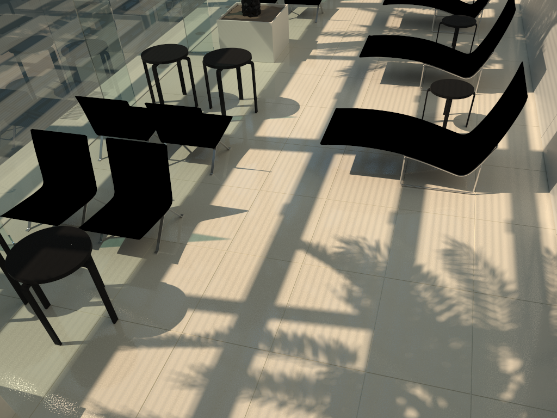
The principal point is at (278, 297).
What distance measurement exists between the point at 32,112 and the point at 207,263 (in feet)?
9.55

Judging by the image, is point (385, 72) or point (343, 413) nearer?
point (343, 413)

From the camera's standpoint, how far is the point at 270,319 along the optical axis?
4.30m

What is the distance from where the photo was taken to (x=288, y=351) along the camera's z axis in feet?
13.3

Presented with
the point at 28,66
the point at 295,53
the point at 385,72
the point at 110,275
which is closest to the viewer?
the point at 110,275

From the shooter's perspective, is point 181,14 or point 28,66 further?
point 181,14

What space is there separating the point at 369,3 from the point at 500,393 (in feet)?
32.3

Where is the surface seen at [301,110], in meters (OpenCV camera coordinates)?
(0.35, -2.79, 7.09)

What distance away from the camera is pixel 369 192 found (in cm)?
557

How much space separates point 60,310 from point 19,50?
3042 mm

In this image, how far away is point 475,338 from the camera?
13.3ft

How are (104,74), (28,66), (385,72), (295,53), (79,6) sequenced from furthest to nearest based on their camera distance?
(295,53) → (385,72) → (104,74) → (79,6) → (28,66)

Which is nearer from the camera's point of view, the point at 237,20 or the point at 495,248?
the point at 495,248

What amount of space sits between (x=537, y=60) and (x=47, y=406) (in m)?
8.36

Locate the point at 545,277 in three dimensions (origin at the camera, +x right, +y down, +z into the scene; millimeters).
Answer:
(2542, -185, 4509)

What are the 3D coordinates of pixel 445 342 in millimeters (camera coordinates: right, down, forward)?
(1426, 382, 4044)

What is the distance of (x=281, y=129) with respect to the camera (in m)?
6.71

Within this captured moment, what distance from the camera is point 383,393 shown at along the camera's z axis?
373 cm

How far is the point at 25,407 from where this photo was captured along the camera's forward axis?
3.78m

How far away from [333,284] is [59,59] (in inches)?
175

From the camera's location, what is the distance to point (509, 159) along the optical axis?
19.5 feet

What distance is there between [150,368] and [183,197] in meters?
2.47

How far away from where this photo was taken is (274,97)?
24.3ft
